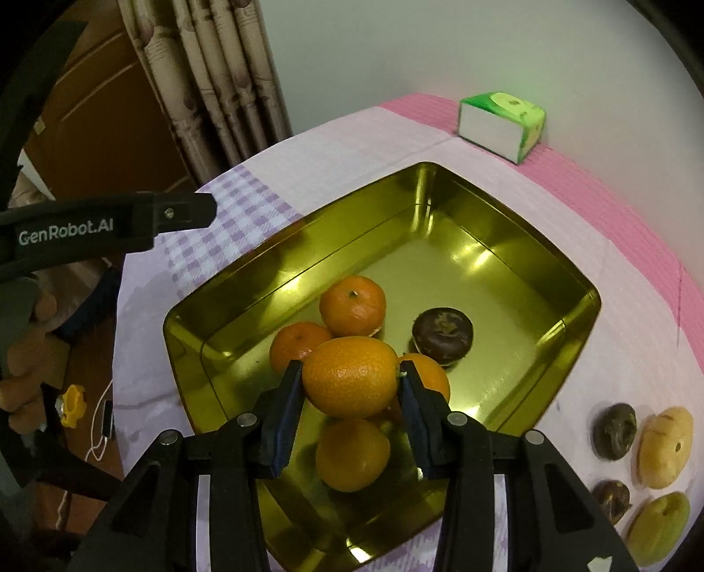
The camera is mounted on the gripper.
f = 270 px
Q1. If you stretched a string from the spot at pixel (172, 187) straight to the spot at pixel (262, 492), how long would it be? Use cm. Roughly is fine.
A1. 119 centimetres.

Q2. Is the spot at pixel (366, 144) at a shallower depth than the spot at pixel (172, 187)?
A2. Yes.

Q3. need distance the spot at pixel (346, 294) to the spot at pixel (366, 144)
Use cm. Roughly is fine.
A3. 25 centimetres.

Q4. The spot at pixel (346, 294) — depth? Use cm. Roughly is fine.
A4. 16 centimetres.

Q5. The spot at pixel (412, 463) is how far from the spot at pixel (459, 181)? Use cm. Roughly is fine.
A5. 20 centimetres.

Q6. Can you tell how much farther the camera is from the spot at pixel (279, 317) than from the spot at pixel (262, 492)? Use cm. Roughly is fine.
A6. 7 centimetres.

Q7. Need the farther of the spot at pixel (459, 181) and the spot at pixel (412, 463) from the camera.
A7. The spot at pixel (459, 181).

